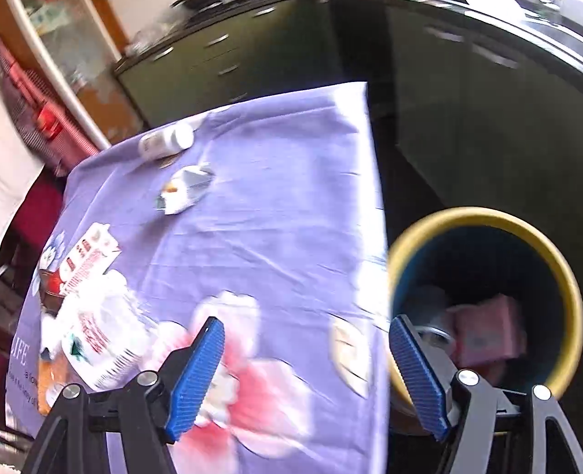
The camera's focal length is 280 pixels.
[request] Checking: how far is pixel (146, 67) from my camera right now?
[reply] The camera is 53.5 inches from pixel (146, 67).
[request] How far into the scene is the pink box seen at (487, 332), counting from the camera?
[reply] The camera is 10.2 inches from the pink box seen at (487, 332).
[request] how far apart the pink box seen at (487, 332) and pixel (276, 408)
[reply] About 10.1 inches.
